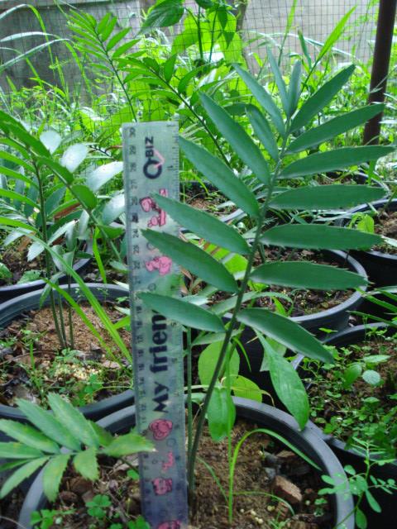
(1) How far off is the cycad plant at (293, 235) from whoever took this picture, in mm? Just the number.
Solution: 473
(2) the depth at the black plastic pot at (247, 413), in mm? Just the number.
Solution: 619
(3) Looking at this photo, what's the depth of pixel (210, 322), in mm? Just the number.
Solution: 476
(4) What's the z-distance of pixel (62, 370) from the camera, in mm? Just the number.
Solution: 706
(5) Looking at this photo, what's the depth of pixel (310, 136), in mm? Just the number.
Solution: 475
